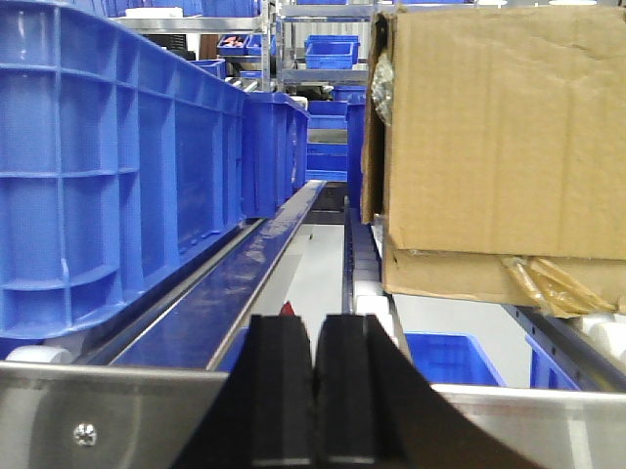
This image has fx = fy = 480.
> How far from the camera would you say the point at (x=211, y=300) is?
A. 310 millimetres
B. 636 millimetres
A. 310 millimetres
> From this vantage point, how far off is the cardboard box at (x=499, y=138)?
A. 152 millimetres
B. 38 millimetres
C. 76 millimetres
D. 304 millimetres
D. 304 millimetres
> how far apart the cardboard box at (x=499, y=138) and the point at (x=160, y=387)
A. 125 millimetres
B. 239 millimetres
B. 239 millimetres
